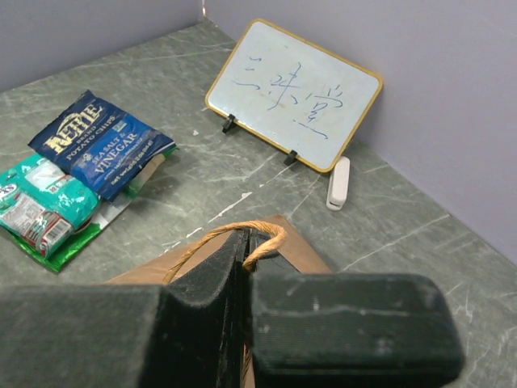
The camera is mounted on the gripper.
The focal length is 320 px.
The width across the white board works out to 8.2 in.
For the white board versus the teal packet seen at (47, 206), the deeper object is the white board.
The scene depth at the blue packet seen at (95, 141) is 21.3 in.
